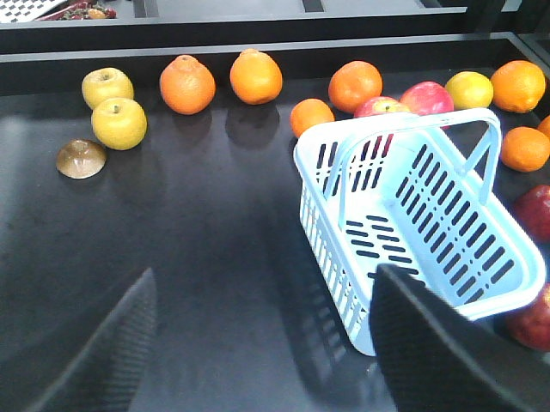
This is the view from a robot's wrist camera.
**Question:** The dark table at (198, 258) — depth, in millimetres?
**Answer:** 562 mm

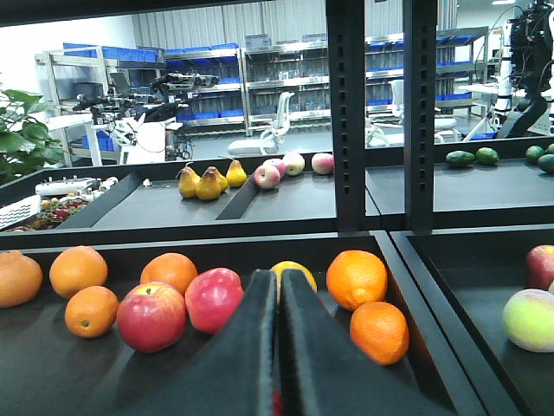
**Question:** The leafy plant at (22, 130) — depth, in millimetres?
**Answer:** 2211 mm

